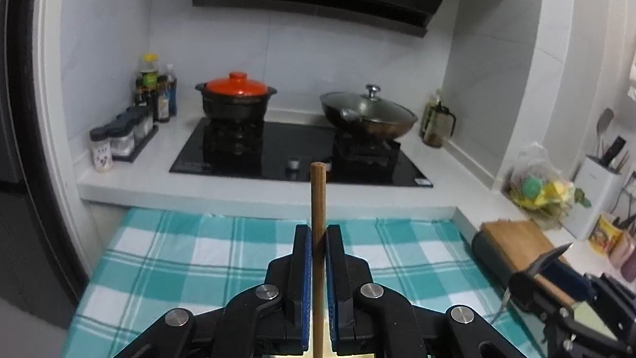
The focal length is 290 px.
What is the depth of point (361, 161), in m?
0.884
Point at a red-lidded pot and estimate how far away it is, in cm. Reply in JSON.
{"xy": [234, 97], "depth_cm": 74.5}
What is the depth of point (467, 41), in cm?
98.0
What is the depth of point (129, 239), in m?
0.506
